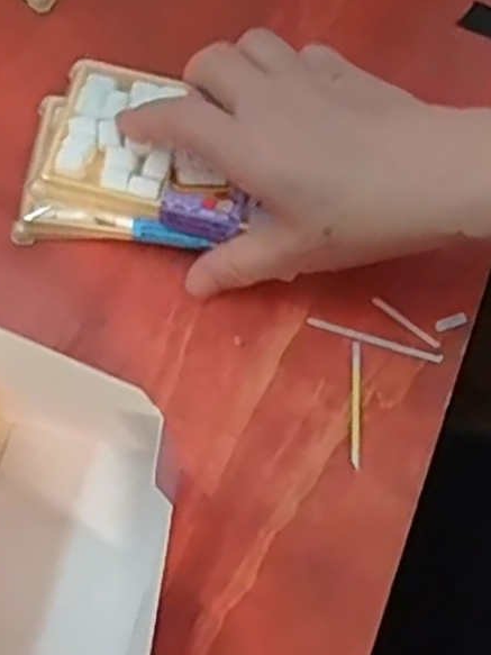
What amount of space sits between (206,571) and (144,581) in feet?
0.09

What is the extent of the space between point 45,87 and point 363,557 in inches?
10.96

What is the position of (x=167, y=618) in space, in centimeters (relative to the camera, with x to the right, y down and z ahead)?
(-3.3, 12.6, 35.3)

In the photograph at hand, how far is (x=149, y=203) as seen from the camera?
0.39 meters

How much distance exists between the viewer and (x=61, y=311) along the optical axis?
0.40 metres

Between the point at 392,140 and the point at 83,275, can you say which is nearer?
the point at 392,140

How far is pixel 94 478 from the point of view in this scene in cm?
36.5

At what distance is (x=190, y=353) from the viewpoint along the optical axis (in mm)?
396

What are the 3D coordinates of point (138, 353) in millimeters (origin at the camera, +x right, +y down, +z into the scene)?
(-51, 13, 393)

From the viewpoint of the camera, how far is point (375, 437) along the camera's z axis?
0.39 meters

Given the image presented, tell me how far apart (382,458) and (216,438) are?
7.7cm

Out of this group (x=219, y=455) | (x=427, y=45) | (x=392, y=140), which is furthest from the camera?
(x=427, y=45)

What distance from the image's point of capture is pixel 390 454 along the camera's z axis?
1.269ft

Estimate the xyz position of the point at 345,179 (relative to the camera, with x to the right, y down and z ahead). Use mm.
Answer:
(39, -58, 334)

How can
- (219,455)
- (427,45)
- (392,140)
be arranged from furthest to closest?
1. (427,45)
2. (219,455)
3. (392,140)

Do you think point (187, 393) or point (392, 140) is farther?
point (187, 393)

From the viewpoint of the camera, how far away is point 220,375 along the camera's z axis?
394 millimetres

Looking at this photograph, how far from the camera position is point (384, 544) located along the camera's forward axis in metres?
0.37

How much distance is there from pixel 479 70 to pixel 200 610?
306mm

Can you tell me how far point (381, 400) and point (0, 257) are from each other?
19.5cm

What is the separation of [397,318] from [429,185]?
94mm

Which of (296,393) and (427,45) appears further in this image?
(427,45)

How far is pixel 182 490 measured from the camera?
1.220ft
